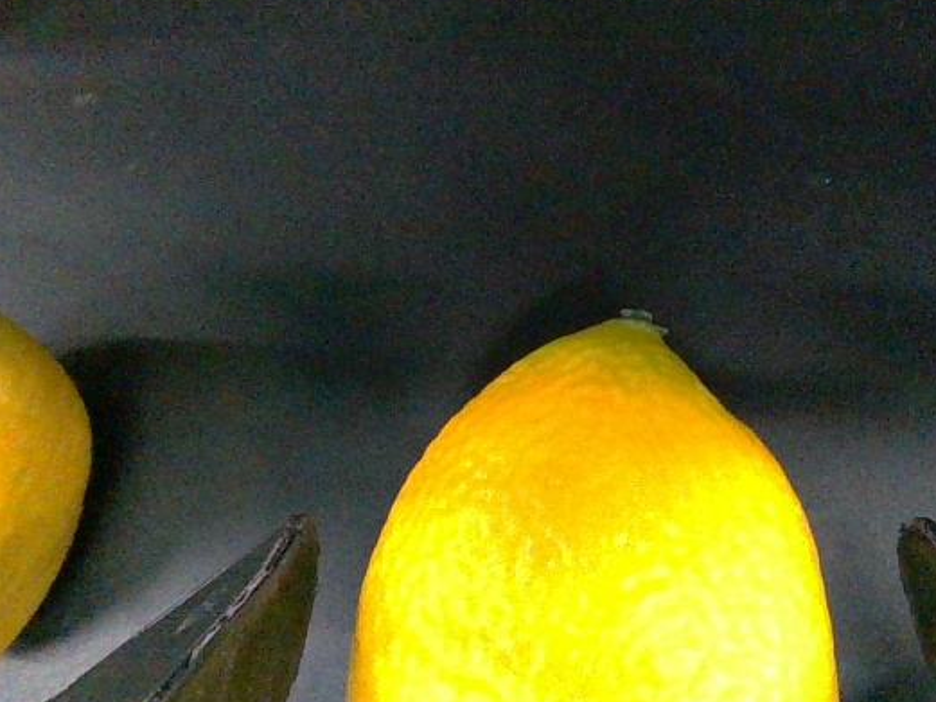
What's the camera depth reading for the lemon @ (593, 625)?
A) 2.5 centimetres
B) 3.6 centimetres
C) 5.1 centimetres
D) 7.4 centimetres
D
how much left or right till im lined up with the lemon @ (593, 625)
Left by 0.3 centimetres.
